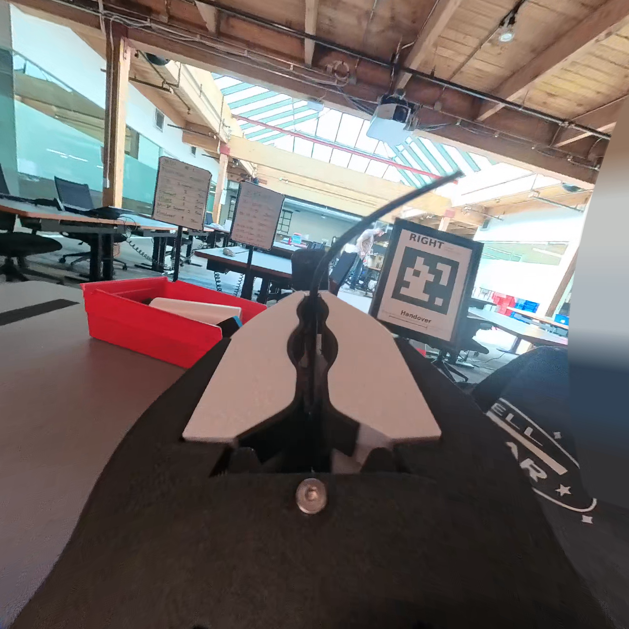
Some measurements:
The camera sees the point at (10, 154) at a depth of 3.83 meters.
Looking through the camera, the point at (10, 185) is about 3.90 meters away.
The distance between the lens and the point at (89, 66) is 4.43 meters.
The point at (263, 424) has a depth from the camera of 0.07 meters.
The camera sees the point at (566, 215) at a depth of 4.61 meters.
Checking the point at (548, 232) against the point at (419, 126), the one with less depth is the point at (419, 126).
